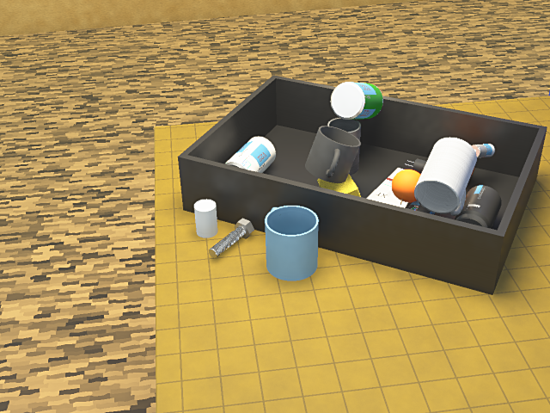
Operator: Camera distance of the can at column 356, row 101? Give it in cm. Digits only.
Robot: 148
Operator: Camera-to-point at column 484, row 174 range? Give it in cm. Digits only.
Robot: 155
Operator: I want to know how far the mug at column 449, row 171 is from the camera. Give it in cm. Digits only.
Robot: 126
